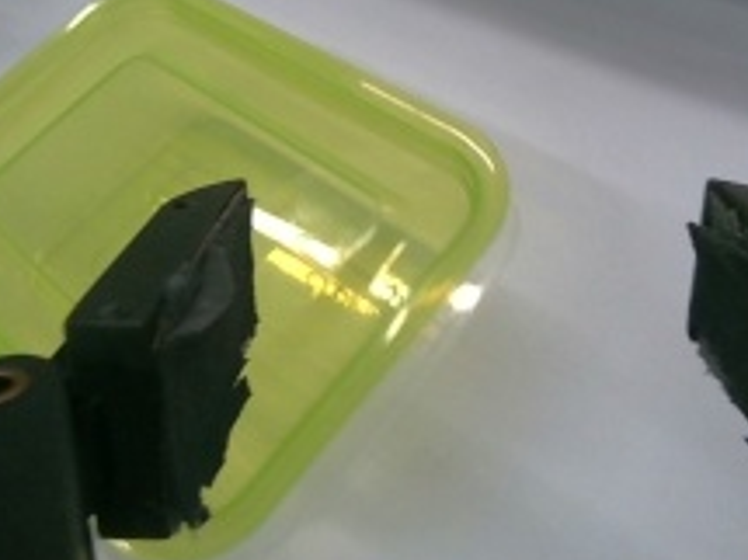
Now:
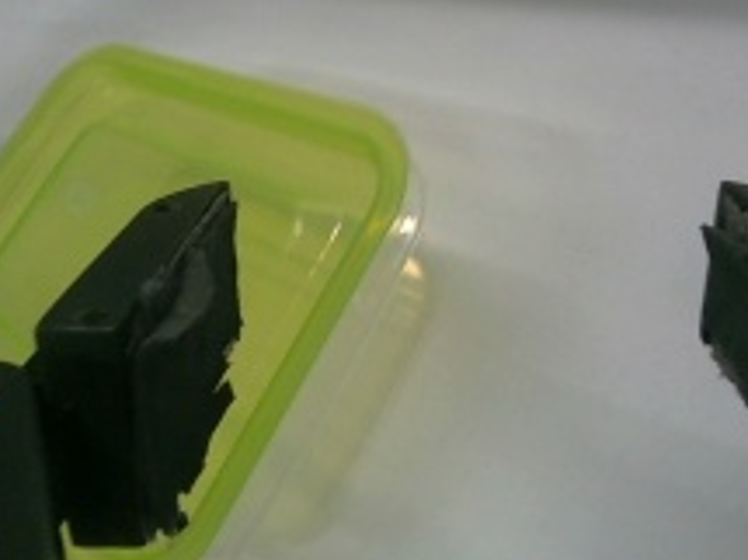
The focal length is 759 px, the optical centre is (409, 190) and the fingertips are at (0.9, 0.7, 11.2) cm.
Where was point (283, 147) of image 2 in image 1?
[363, 142]
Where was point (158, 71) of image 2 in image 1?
[227, 22]
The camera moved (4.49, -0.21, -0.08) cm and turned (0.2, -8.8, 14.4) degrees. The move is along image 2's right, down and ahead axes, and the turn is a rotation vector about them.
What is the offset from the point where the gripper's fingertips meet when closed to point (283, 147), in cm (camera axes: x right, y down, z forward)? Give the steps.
In image 1: (363, 142)
Lens distortion: small
With the camera's turn undone = (363, 142) rotated by (-0.2, 8.8, -14.4) degrees = (468, 143)
Parallax in x = 468 - 283 = 185 px
Pixels from centre = 468 - 409 = 59 px
Depth = (focal length * move right - pixels from centre * move ahead) / parallax = (759 * 4.49 - 59 * (-0.08)) / 185 = (3407.91 - (-4.72)) / 185 = 3412.63 / 185 = 18.4 cm
Right of the camera = (x - centre x) * depth / focal length = (283 - 409) * 18.4 / 759 = -3.1 cm
Down from the camera = (y - centre y) * depth / focal length = (147 - 190) * 18.4 / 759 = -1.0 cm
From the fingertips = (right, down, depth) - fingertips = (-3.1, -1.0, 18.4) - (0.9, 0.7, 11.2) = (-4.0, -1.7, 7.2) cm
Between the fingers? no
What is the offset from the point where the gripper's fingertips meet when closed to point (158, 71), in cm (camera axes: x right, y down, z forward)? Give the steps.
In image 1: (227, 22)
Lens distortion: small
With the camera's turn undone = (227, 22) rotated by (-0.2, 8.8, -14.4) degrees = (311, 64)
Parallax in x = 311 - 158 = 153 px
Pixels from centre = 311 - 409 = -98 px
Depth = (focal length * move right - pixels from centre * move ahead) / parallax = (759 * 4.49 - (-98) * (-0.08)) / 153 = (3407.91 - 7.84) / 153 = 3400.07 / 153 = 22.2 cm
Right of the camera = (x - centre x) * depth / focal length = (158 - 409) * 22.2 / 759 = -7.3 cm
Down from the camera = (y - centre y) * depth / focal length = (71 - 190) * 22.2 / 759 = -3.5 cm
From the fingertips = (right, down, depth) - fingertips = (-7.3, -3.5, 22.2) - (0.9, 0.7, 11.2) = (-8.2, -4.2, 11.0) cm
Between the fingers? no
